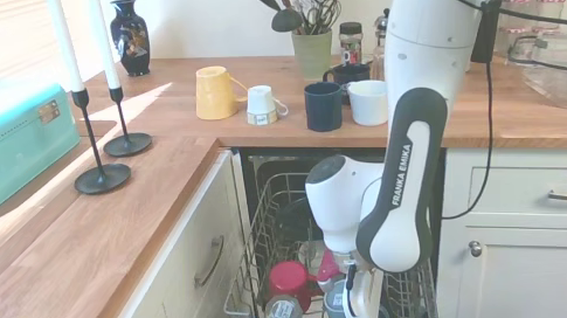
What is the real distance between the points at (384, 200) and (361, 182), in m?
0.10
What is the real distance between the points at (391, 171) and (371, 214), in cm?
7.2
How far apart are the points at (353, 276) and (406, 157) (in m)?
0.25
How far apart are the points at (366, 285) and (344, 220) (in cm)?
11.6
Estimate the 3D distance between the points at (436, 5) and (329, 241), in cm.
39.4
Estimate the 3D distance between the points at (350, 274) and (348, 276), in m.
0.005
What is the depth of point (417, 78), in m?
0.56
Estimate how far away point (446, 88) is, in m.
0.56
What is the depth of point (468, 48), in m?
0.57
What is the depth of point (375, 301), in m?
0.74
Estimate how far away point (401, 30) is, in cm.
56.7
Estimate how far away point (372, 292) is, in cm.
73.8
